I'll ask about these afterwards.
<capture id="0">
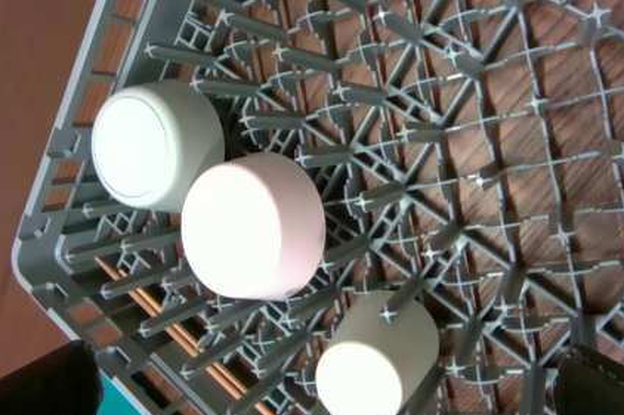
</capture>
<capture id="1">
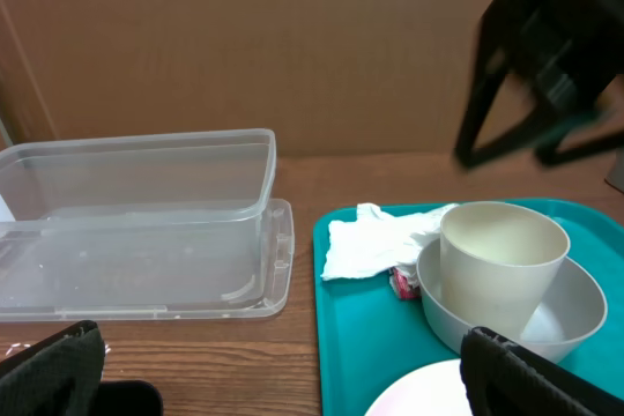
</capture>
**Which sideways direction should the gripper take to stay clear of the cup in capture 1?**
Left

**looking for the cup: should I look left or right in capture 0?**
Left

